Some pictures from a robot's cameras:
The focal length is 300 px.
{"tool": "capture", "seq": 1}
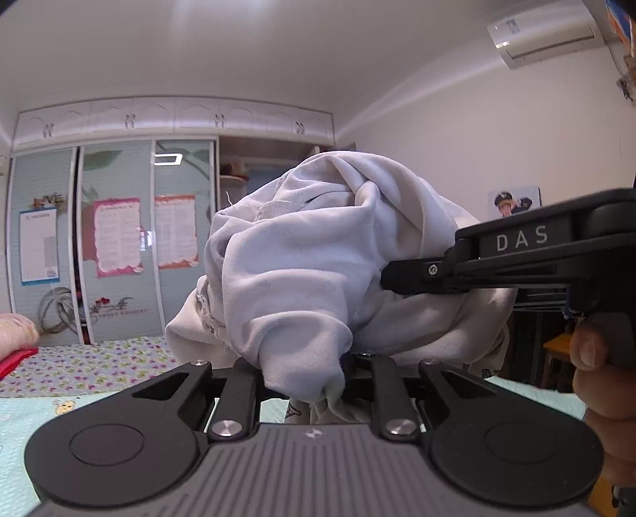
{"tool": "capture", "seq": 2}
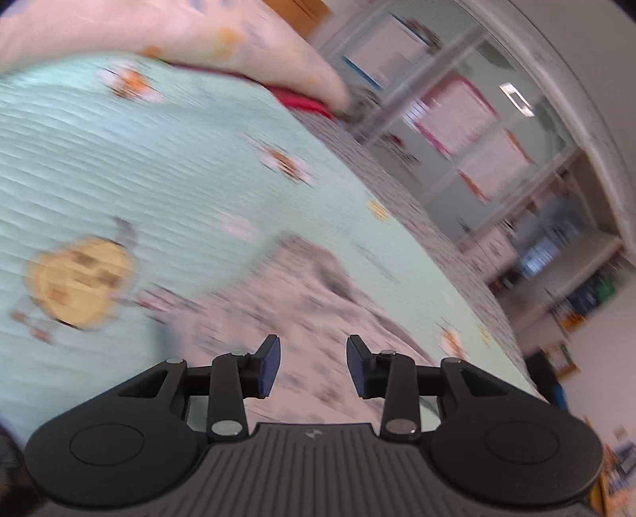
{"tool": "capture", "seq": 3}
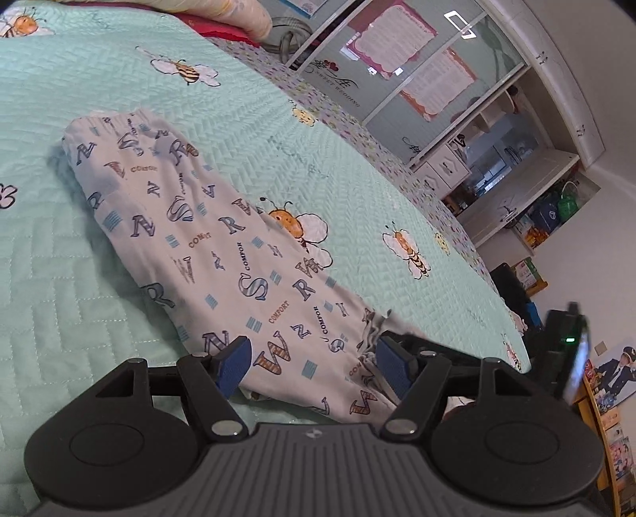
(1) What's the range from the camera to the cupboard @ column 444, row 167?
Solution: Roughly 2.32 m.
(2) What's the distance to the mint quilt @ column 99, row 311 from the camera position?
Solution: Roughly 0.14 m.
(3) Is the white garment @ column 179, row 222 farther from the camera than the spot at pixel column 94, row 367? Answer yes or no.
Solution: Yes.
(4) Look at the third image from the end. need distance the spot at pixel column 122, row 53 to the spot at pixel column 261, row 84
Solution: Roughly 1.34 m.
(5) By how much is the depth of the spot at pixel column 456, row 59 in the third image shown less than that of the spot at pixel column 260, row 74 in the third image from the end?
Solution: 0.46 m.
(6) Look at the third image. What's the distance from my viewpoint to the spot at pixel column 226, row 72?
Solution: Roughly 0.53 m.
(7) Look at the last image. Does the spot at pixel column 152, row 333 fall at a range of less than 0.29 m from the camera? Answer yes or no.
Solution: Yes.
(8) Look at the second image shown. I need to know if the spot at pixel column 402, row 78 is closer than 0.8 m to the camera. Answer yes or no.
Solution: No.
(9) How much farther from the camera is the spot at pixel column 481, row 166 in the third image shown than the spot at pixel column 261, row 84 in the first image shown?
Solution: 1.84 m.
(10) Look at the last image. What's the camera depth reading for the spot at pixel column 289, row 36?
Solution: Roughly 1.79 m.
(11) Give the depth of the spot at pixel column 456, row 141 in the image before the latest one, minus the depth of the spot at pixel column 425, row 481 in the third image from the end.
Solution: 2.02 m.
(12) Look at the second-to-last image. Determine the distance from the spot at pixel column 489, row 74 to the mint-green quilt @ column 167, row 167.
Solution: Roughly 2.58 m.
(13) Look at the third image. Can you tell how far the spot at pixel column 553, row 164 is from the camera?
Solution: Roughly 2.14 m.
